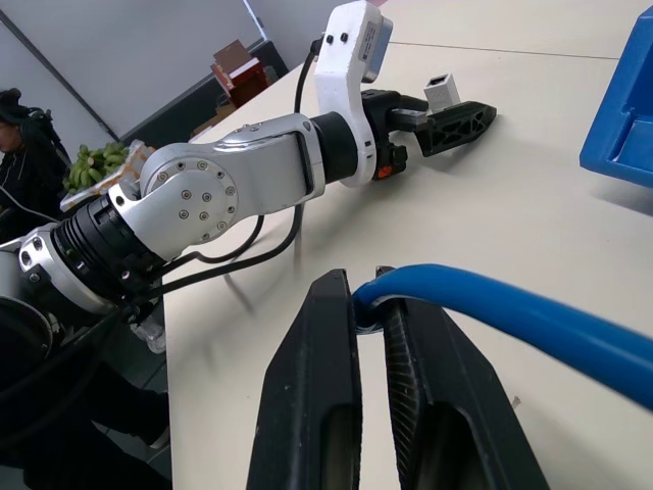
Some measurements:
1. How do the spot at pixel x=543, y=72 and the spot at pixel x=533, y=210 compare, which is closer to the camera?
The nearer one is the spot at pixel x=533, y=210.
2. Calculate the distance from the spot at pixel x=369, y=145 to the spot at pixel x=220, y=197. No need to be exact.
approx 11 cm
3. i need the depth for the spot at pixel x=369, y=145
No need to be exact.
Its depth is about 27 cm.
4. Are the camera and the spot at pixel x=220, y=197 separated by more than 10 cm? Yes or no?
Yes.
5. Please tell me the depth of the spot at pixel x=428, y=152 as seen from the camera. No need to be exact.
29 cm.
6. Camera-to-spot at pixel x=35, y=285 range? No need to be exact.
Roughly 23 cm.
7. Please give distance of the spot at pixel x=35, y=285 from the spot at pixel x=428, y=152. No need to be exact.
About 26 cm, straight-line.
